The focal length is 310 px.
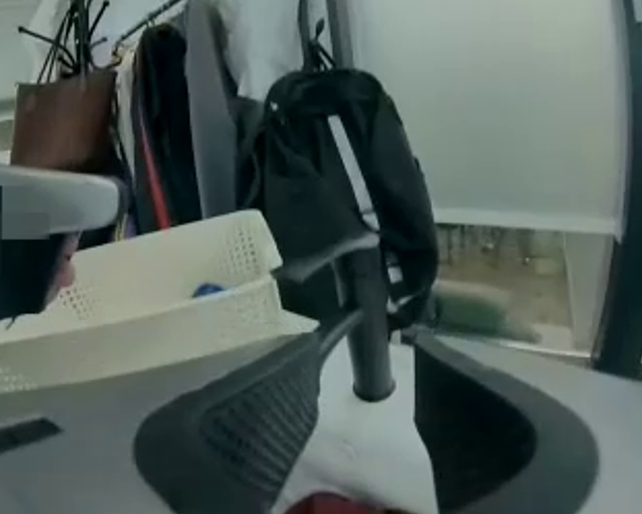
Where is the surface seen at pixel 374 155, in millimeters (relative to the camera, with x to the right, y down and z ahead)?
(97, -184, 543)

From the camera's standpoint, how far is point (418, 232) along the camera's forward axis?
1.775 feet

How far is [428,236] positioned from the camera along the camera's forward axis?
542 millimetres

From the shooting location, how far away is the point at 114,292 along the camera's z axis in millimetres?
467

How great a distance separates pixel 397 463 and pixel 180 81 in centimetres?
80.6

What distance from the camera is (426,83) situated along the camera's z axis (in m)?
0.871

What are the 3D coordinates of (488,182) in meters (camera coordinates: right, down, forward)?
(0.541, -0.227, 0.897)

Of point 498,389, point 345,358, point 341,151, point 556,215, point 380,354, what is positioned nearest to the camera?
point 498,389

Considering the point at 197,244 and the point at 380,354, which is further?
the point at 197,244

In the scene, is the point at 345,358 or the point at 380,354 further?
the point at 345,358

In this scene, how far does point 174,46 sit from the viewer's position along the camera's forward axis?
61.8 cm

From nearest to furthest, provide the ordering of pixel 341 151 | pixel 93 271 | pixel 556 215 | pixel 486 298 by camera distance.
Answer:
pixel 93 271, pixel 341 151, pixel 556 215, pixel 486 298

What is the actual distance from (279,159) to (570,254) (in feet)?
3.254

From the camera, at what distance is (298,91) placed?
545mm

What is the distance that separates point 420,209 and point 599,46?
72.6 cm

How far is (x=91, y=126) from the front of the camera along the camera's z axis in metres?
0.693

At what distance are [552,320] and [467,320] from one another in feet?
1.277

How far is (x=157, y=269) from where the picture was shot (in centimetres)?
47.8

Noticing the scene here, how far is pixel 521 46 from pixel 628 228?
623mm

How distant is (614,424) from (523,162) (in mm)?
827

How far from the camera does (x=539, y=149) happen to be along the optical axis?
748 mm

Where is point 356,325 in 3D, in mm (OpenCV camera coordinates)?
(30, 61, 278)

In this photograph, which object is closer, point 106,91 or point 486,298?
point 106,91
